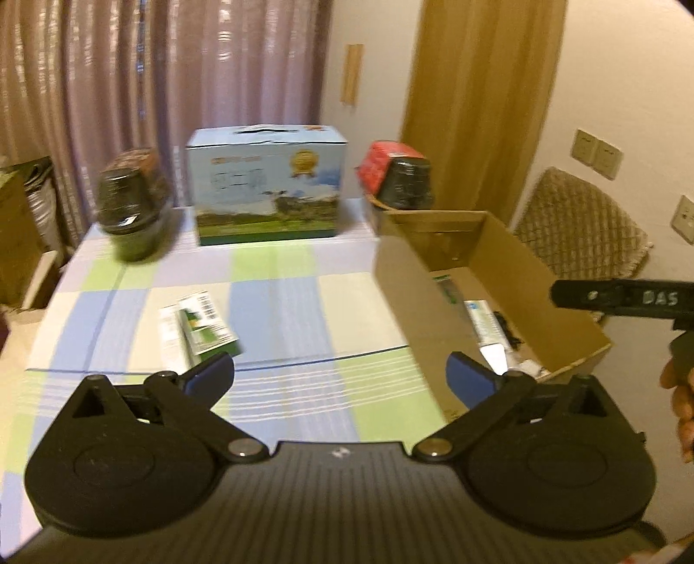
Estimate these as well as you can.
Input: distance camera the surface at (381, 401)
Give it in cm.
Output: 38.6 centimeters.
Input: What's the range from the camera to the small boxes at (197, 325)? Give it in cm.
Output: 40.4 centimeters.
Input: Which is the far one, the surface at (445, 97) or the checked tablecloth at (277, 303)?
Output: The surface at (445, 97).
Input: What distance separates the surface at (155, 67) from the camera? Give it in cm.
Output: 101.0 centimeters.
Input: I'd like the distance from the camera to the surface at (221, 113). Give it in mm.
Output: 1282 millimeters.
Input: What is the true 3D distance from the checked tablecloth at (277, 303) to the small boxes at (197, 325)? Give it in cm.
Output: 13.6 centimeters.
